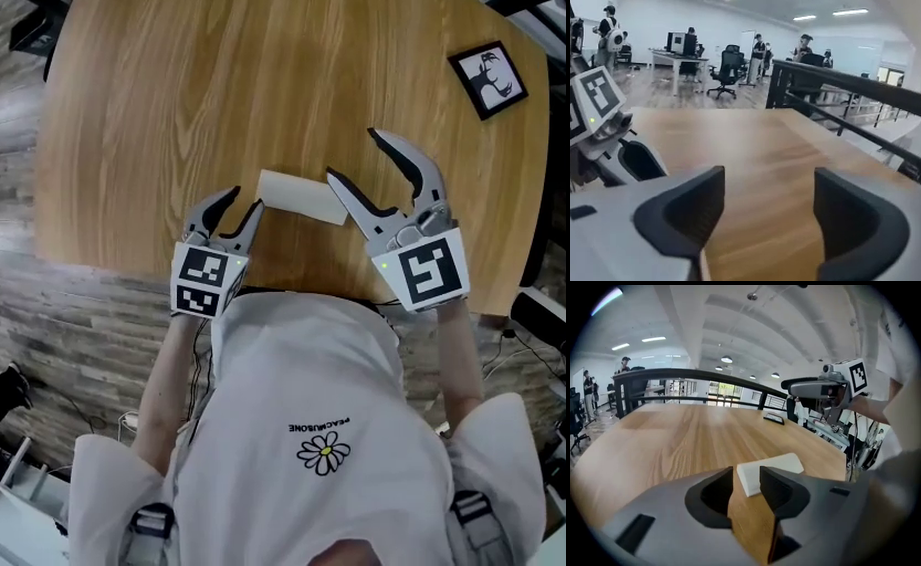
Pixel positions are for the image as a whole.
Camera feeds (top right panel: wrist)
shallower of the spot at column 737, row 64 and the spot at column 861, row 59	spot at column 737, row 64
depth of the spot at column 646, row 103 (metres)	2.44
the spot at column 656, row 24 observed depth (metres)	4.33
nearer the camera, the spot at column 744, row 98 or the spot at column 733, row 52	spot at column 733, row 52
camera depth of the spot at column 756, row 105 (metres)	3.15
